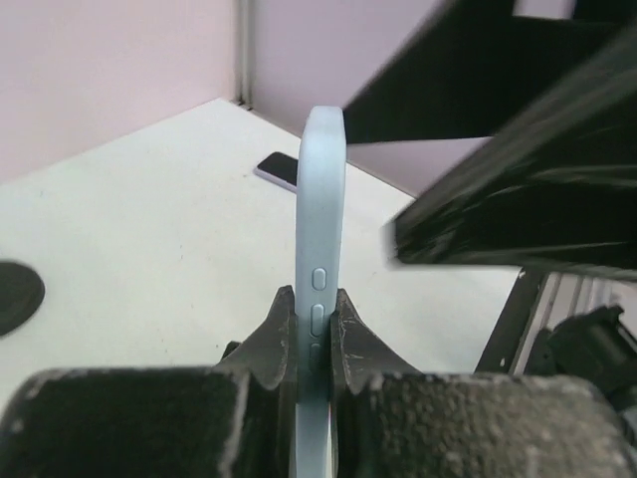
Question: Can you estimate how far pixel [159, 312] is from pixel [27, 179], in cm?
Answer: About 34.4 cm.

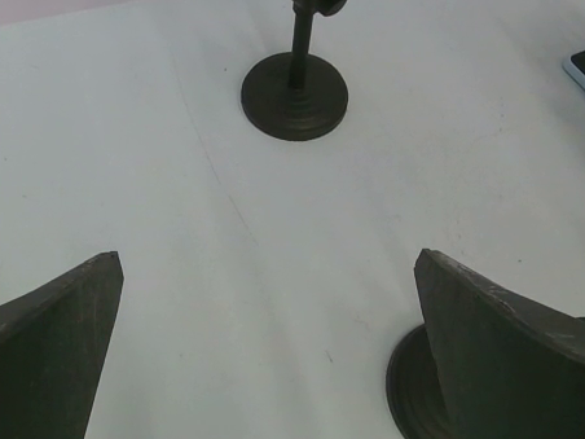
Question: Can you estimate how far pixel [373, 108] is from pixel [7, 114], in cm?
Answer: About 37.8 cm.

